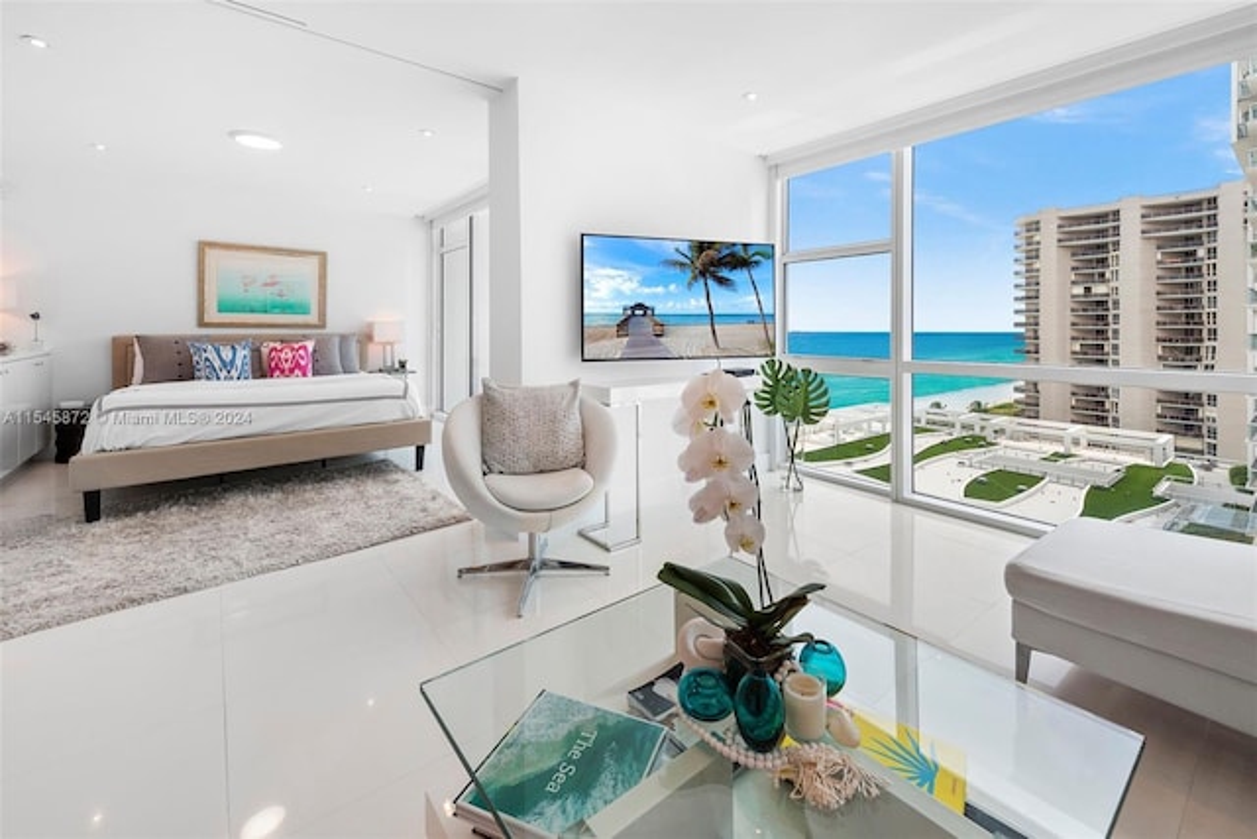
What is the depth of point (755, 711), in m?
0.971
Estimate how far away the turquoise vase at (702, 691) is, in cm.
105.7
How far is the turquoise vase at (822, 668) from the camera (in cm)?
116.1
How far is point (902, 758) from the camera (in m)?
1.088
